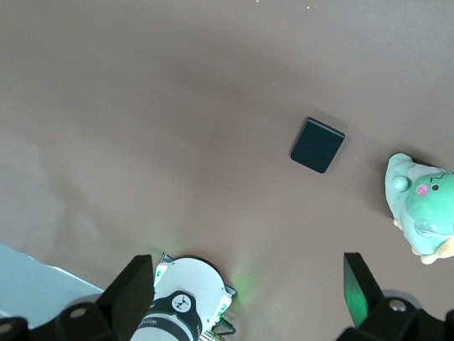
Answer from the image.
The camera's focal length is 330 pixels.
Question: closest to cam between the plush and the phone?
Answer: The plush.

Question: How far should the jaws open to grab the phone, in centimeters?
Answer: 7 cm.

